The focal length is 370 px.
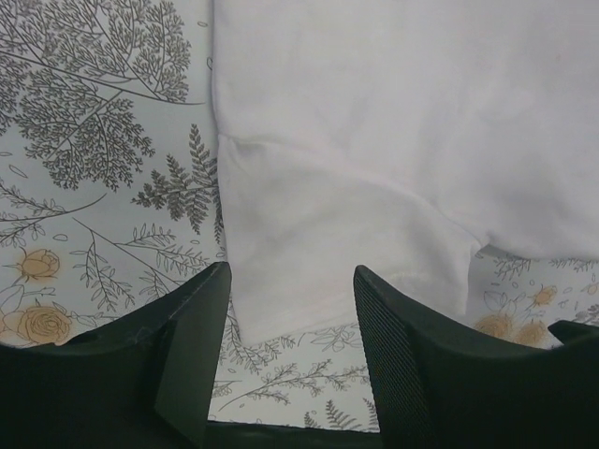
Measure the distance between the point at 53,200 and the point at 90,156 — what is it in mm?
31

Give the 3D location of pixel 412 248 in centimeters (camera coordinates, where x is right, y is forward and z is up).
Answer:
(8.1, 24.8, -1.4)

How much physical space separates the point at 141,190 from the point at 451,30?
0.193m

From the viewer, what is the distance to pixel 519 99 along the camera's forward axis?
22.6 cm

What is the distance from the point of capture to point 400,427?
84mm

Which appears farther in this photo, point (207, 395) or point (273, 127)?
point (273, 127)

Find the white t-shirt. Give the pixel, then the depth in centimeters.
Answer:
(402,123), 21.6 centimeters

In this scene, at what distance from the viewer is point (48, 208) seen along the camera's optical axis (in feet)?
0.629

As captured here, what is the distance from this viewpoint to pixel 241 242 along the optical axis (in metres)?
0.221

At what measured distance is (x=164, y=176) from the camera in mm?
199

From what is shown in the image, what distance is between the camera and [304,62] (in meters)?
0.193

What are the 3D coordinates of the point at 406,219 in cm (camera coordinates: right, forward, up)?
(7.5, 23.9, 0.6)

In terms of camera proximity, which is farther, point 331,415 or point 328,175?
point 331,415

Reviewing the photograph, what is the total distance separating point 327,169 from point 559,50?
16.0 cm

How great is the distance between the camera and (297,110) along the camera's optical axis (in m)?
0.201

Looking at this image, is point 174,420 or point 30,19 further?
point 30,19

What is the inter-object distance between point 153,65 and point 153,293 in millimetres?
128

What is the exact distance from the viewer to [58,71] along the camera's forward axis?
0.564ft
